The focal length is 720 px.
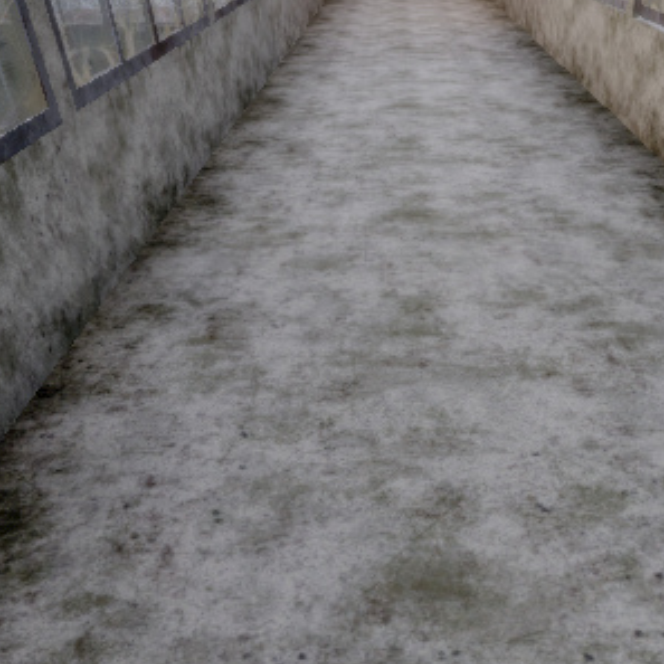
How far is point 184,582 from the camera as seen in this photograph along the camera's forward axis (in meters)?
2.07

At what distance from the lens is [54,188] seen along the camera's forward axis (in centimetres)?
344

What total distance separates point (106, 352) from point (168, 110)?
7.59 feet

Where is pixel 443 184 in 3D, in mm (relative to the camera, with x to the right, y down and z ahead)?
(807, -1000, 5080)

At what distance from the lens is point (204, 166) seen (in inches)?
229

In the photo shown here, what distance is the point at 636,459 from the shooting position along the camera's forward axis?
2298mm

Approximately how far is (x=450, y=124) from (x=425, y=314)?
3.66m

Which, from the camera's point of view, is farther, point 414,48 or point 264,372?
point 414,48

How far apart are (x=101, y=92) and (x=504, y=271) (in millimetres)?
2225

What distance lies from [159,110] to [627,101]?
12.5 ft

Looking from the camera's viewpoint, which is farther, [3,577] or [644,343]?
[644,343]

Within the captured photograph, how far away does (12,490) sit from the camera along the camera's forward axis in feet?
8.33

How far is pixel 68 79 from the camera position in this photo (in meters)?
3.69

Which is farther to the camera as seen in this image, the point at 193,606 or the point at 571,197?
the point at 571,197

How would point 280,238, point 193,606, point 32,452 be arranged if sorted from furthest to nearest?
point 280,238 → point 32,452 → point 193,606

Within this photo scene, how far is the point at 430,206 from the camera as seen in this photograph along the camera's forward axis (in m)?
4.70

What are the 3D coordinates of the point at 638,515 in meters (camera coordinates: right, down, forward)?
(0.96, 0.57, 2.06)

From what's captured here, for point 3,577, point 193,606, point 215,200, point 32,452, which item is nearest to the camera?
point 193,606

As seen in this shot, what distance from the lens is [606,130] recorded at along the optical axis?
19.9 ft

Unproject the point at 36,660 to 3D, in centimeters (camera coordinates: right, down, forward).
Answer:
(-75, 85, 189)

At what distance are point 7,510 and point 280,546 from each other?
92 centimetres

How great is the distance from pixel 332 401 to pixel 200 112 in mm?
3674

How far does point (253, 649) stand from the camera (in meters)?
1.82
